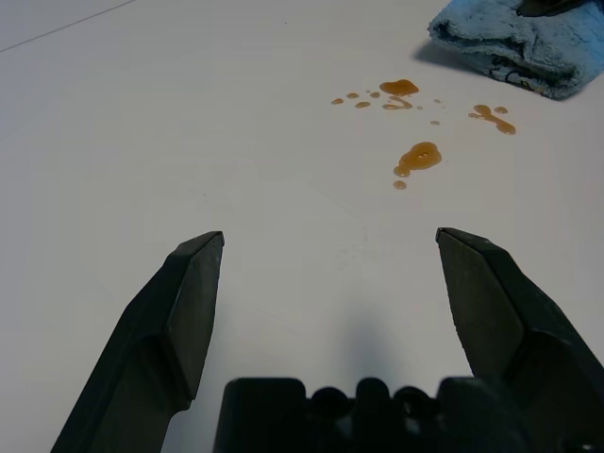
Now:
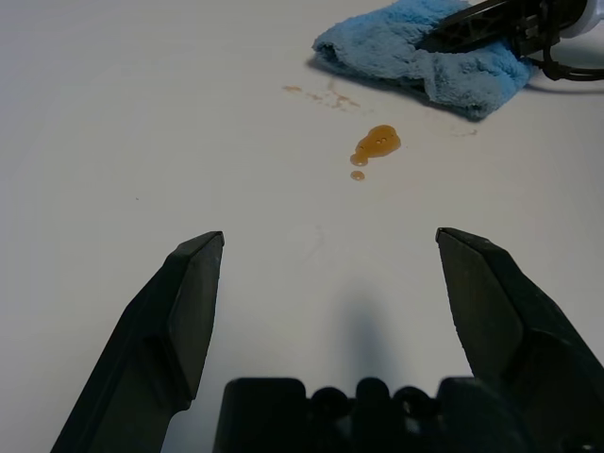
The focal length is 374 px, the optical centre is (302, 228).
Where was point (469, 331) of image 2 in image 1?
on the gripper
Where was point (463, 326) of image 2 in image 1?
on the gripper
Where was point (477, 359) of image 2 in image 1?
on the gripper
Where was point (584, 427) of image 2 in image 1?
on the gripper
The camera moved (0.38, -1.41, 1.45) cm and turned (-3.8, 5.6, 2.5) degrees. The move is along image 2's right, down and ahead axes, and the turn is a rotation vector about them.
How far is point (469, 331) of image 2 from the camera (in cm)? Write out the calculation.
In image 1: it moves with the camera, so can't triangulate
Depth ~ 10.1 cm
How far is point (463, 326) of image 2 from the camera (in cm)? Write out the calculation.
In image 1: it moves with the camera, so can't triangulate
Depth ~ 10.4 cm
